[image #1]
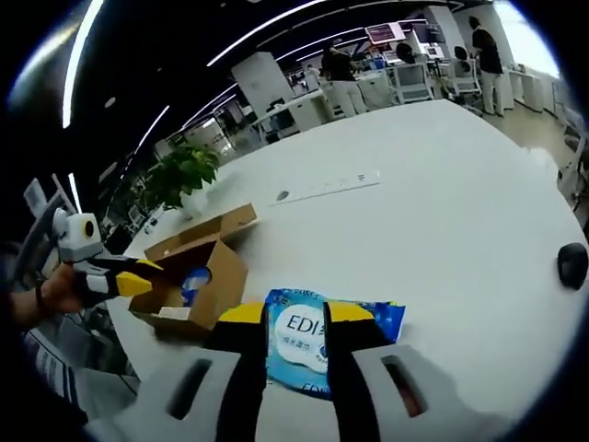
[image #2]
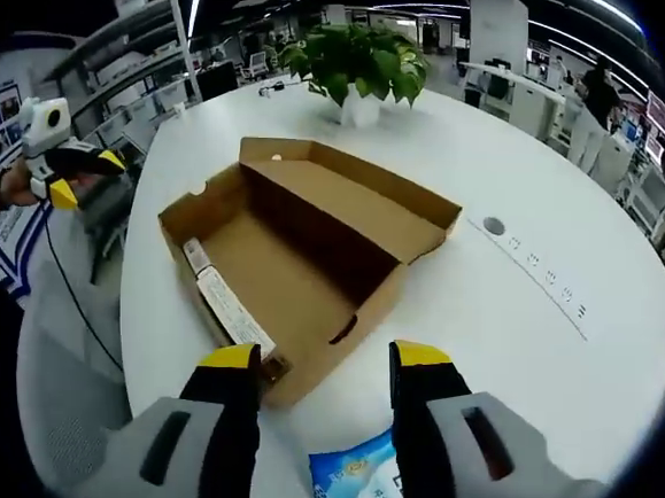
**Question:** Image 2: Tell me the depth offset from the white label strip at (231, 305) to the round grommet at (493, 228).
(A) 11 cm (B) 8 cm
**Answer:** A

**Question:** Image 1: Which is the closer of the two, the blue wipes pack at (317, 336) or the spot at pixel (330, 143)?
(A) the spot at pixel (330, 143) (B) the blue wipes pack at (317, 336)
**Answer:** B

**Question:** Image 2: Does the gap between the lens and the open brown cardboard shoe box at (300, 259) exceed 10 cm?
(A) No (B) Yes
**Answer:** B

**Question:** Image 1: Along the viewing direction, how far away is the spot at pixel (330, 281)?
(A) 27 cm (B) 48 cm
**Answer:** A

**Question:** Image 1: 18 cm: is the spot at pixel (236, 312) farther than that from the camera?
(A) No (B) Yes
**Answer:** A

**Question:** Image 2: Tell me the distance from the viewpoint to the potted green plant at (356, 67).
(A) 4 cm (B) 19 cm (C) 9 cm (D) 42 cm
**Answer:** D

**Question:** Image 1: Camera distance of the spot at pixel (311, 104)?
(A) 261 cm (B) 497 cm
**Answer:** A

